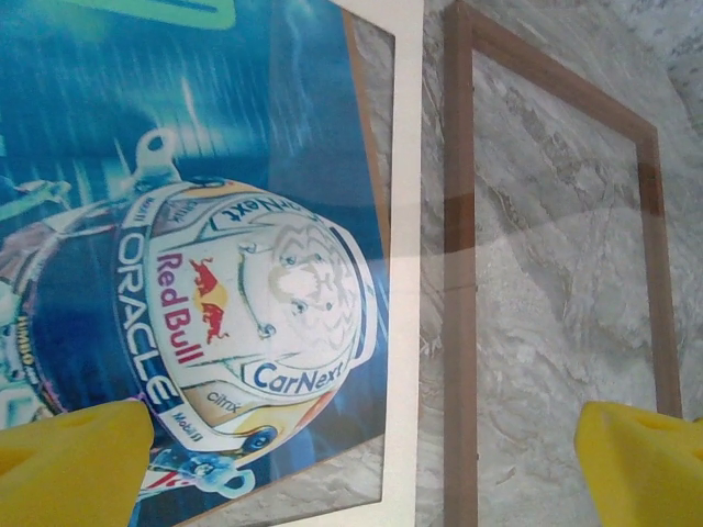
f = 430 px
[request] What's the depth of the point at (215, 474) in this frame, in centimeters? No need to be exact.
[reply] 20 cm
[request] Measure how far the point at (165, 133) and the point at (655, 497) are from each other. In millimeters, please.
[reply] 221 mm
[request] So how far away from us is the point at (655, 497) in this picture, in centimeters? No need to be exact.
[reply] 7 cm
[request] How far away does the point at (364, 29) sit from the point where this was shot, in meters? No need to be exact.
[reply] 0.29 m
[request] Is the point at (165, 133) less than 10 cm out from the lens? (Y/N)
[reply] N
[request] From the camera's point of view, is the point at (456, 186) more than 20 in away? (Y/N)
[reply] N
